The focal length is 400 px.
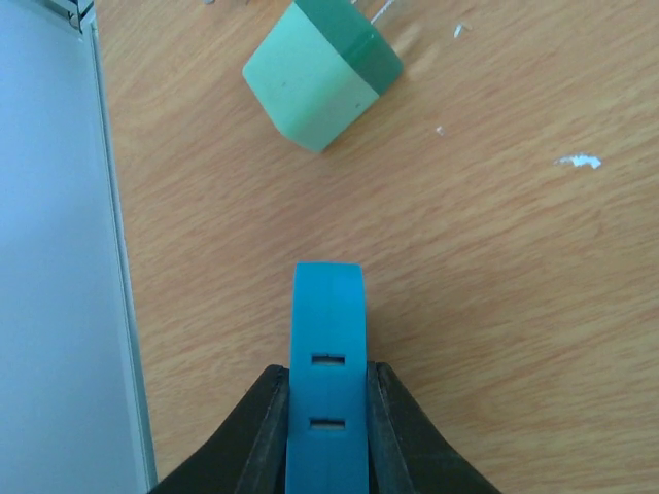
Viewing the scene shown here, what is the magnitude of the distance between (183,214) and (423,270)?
0.122 meters

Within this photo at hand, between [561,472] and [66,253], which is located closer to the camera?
[561,472]

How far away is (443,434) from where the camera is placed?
0.390 feet

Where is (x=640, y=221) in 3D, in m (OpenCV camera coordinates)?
(0.080, -0.006, 0.101)

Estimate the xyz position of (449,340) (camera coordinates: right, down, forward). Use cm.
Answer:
(3.7, 2.9, 12.2)

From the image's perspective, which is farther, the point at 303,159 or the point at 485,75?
the point at 303,159

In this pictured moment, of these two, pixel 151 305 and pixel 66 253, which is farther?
pixel 66 253

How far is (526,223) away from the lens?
11.5 centimetres

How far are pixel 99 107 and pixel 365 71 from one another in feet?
0.843

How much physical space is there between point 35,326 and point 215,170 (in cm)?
15.2

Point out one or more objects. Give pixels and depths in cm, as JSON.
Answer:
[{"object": "blue slotted block", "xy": [330, 309], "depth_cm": 8.9}]

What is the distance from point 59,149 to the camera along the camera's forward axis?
294mm

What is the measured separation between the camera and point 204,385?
0.172 m

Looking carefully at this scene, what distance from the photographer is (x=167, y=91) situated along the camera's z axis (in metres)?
0.216

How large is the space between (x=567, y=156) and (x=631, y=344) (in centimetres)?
5.2

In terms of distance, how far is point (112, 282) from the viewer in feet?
0.896

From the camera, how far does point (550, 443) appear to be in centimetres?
10.5

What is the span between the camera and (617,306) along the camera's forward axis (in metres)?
0.101
